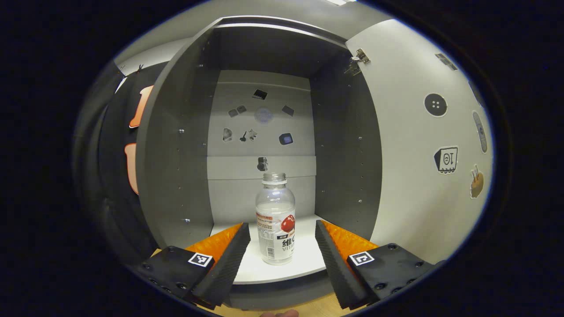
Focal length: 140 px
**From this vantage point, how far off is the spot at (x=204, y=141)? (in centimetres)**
34.7 cm.

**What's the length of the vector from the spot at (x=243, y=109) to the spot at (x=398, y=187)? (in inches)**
19.1 in.

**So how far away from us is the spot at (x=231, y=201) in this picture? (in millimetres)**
394 mm.

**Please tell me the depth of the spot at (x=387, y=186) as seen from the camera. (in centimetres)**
20.3 cm.

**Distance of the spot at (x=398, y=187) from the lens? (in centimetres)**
17.7 cm.

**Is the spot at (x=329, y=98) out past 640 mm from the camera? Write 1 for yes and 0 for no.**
0

